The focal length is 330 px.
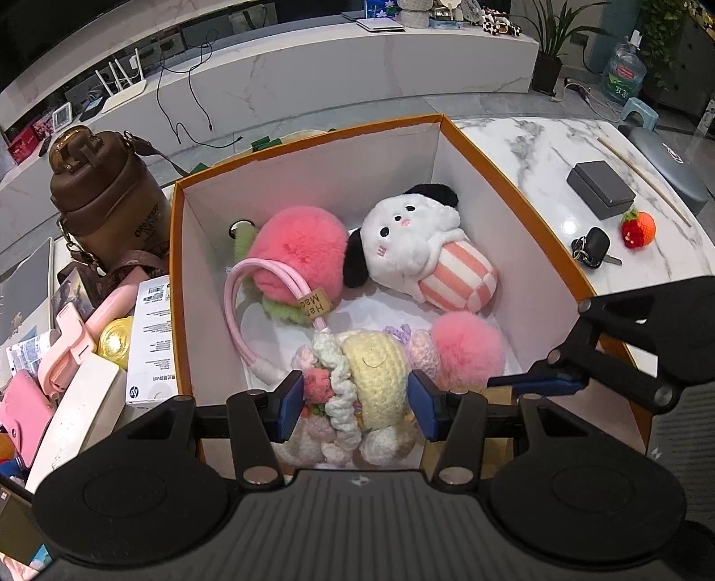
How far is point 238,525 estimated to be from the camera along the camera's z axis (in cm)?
4.4

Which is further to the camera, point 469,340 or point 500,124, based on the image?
point 500,124

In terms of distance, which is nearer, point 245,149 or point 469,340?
point 469,340

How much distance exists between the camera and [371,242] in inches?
9.68

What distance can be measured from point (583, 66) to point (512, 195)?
2.382m

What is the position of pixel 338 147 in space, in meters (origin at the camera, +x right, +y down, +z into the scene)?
(-0.015, -0.114, 0.234)

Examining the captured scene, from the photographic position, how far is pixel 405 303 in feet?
0.916

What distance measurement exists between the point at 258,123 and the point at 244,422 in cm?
133.2

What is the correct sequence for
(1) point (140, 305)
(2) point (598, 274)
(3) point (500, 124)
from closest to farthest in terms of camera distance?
(1) point (140, 305)
(2) point (598, 274)
(3) point (500, 124)

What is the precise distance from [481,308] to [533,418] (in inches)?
6.40

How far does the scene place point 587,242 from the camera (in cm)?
28.7

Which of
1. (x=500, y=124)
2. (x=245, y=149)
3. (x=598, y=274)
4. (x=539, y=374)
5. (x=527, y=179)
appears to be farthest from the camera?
(x=245, y=149)

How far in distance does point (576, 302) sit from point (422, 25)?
1.415 m

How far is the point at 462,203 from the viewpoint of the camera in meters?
0.259

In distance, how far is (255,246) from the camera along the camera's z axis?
248mm

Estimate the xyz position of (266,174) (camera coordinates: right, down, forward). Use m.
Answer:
(-0.069, -0.093, 0.231)

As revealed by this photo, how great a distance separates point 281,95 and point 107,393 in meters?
1.220

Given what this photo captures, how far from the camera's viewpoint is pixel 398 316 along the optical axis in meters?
0.274

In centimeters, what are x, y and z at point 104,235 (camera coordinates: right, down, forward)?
(-24.0, -6.0, 24.4)

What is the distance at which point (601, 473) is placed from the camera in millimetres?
49

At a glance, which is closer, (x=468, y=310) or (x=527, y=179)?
(x=468, y=310)

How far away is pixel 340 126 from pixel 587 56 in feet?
6.065

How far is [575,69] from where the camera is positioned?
55.89 inches
